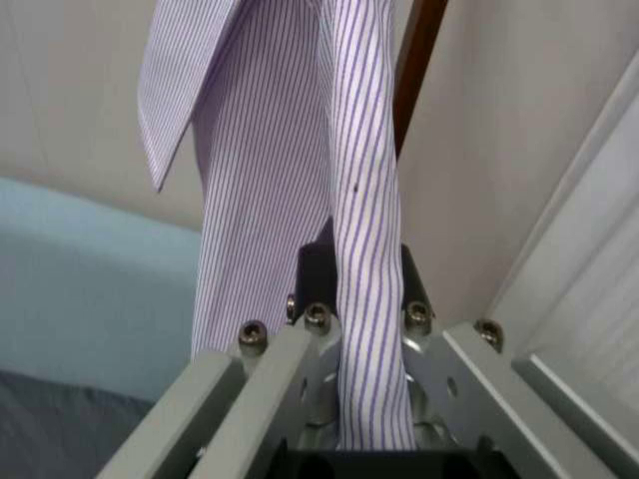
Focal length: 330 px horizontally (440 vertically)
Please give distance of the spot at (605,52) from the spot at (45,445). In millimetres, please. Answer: The direct distance between the spot at (605,52) and the spot at (45,445) works out to 1260 mm.
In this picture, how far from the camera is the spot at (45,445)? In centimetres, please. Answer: Seen from the camera, the spot at (45,445) lies at a depth of 74.2 cm.
